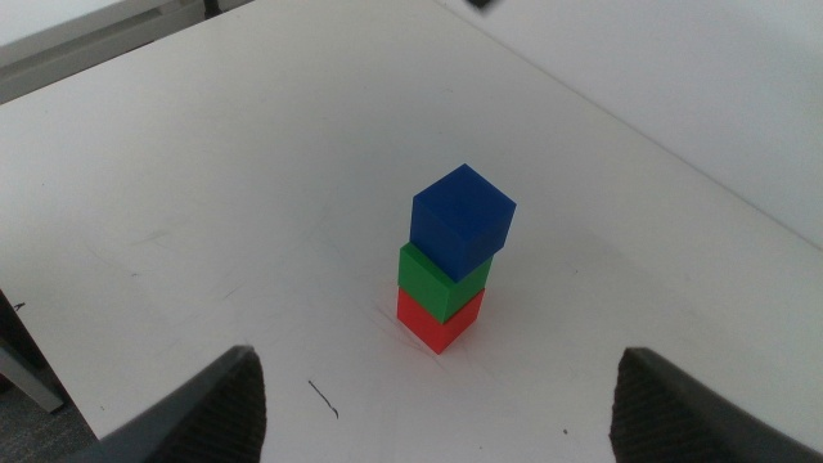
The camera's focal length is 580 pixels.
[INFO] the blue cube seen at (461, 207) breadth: 7 cm
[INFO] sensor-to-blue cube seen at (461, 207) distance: 38 cm
